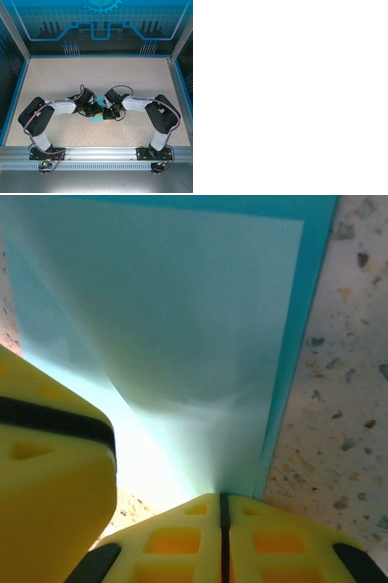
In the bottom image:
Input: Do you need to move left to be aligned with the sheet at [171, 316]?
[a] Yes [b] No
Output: a
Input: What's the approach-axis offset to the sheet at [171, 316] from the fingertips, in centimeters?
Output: 1.0 centimeters
